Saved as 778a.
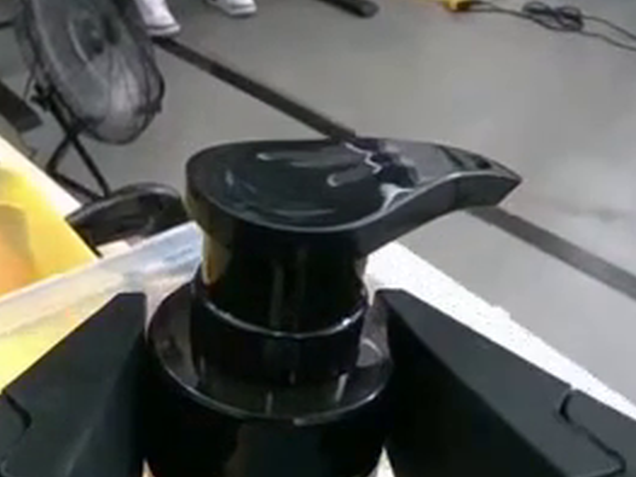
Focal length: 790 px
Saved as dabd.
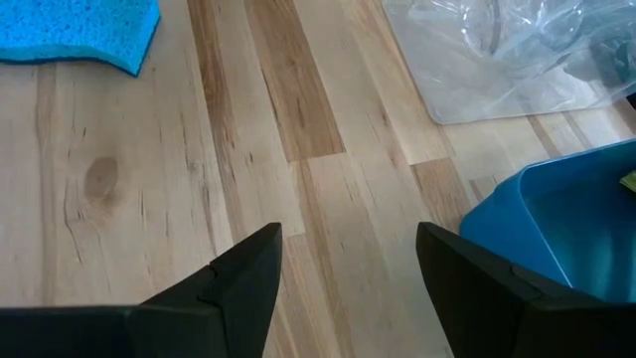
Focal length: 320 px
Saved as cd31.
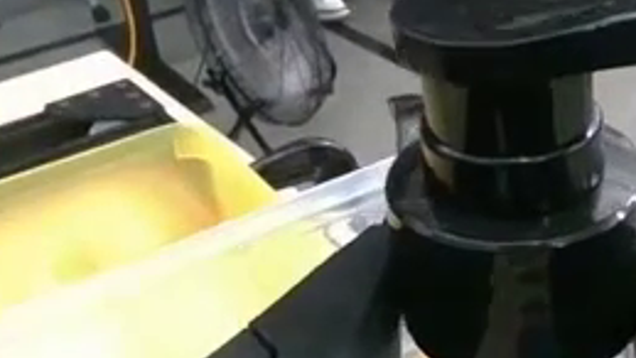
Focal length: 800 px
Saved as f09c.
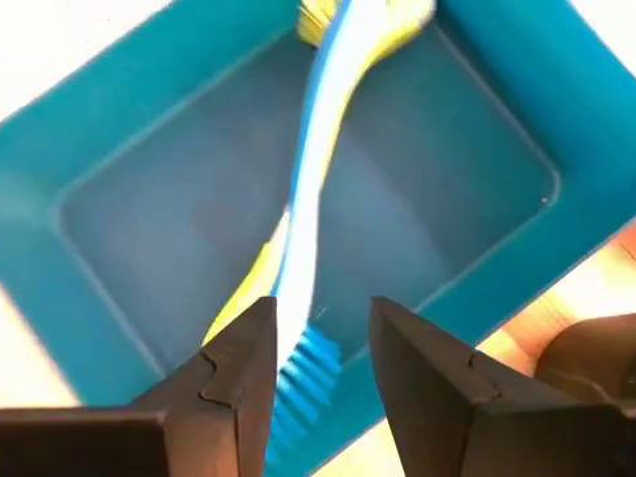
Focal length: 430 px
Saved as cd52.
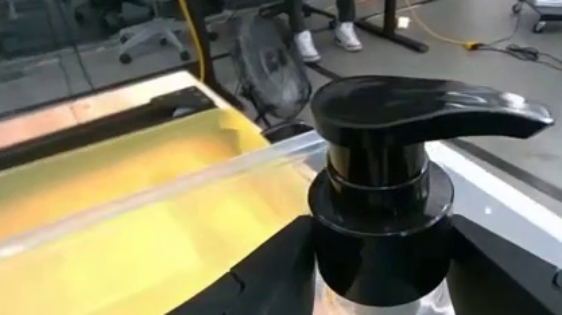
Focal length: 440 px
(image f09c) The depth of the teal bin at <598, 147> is 21 cm.
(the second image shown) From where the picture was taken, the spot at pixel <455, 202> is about 23 cm away.
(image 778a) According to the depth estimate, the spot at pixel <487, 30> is 278 cm from the camera.
